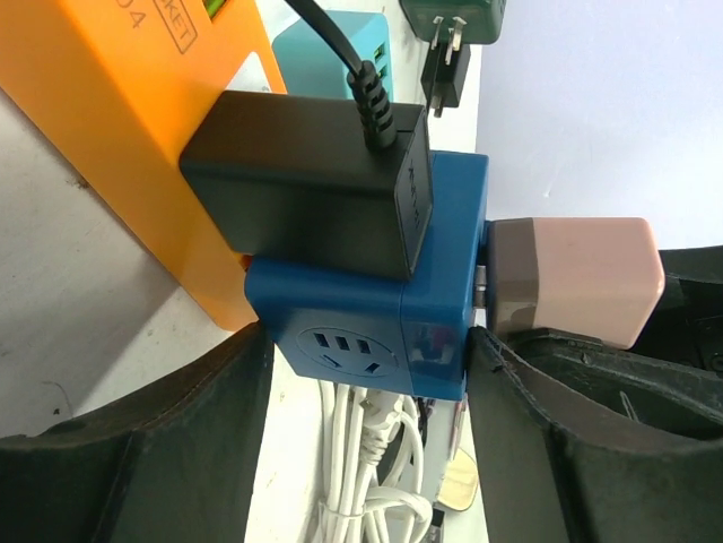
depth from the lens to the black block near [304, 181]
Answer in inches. 3.9 inches.
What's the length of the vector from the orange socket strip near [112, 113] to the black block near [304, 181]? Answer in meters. 0.039 meters.
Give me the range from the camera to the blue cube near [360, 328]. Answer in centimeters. 12.8 centimeters.
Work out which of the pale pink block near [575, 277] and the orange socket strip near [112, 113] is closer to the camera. The orange socket strip.
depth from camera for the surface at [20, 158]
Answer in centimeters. 11.0 centimeters.
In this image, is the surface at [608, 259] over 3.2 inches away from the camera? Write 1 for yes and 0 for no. 1
